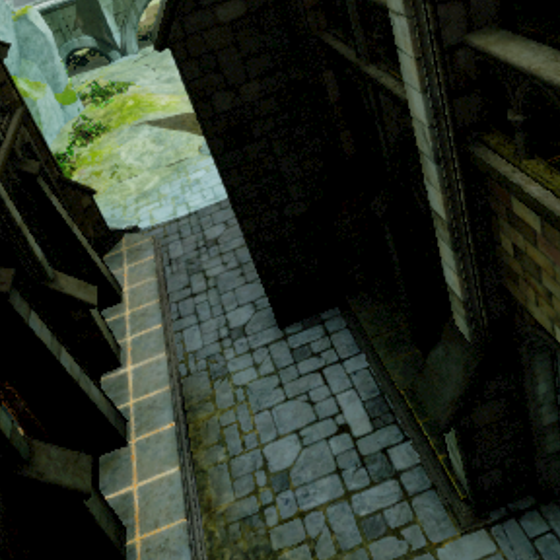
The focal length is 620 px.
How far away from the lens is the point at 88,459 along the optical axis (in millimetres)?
11142

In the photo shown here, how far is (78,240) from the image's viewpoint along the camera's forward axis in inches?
649

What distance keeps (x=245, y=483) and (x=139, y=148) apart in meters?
16.9

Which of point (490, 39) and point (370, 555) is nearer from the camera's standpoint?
point (490, 39)

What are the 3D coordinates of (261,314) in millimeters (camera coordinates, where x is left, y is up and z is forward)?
(505, -751, 16352)

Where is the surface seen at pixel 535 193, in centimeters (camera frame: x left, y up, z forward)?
(-243, 86, 597)

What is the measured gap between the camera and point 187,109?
93.1 feet

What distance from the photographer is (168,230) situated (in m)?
20.9

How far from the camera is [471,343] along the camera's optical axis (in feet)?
29.8

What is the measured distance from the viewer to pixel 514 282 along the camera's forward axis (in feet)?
25.9

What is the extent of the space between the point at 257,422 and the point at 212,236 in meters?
7.59

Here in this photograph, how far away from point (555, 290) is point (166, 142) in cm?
2142

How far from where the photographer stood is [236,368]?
49.8 ft

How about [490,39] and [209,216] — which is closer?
[490,39]

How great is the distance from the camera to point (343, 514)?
11819 mm

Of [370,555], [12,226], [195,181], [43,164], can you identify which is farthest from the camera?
[195,181]

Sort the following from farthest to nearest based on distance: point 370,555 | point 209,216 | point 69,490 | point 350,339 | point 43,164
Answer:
1. point 209,216
2. point 43,164
3. point 350,339
4. point 370,555
5. point 69,490

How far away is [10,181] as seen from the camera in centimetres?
1408

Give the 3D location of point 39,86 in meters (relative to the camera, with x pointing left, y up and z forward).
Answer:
(11.32, 9.13, 27.68)

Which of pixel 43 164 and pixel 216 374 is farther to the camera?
pixel 43 164

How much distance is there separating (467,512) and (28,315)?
8417 mm

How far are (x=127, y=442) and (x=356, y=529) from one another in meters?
5.21

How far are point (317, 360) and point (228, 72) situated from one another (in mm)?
6746
